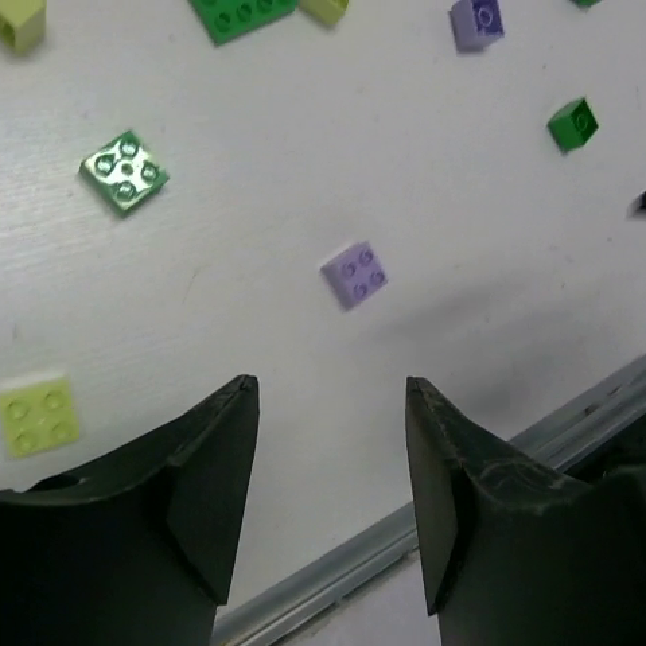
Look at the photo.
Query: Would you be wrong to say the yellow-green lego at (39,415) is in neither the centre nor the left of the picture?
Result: Yes.
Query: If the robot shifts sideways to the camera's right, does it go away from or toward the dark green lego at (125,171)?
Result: Away from.
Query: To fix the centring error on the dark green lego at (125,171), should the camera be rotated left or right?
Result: Left.
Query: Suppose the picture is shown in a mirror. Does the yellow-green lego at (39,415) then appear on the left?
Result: No.
